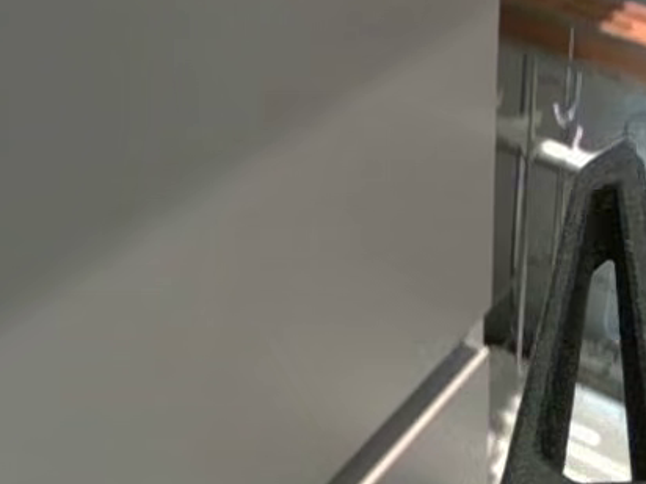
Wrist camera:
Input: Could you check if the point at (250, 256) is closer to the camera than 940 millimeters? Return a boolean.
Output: true
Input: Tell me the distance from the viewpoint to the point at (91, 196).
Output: about 35.5 centimeters
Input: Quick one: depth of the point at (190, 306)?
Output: about 41.2 centimeters
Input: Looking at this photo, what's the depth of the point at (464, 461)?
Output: about 68.9 centimeters
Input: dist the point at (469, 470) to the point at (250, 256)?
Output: about 33.6 centimeters
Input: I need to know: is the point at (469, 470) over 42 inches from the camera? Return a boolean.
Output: false
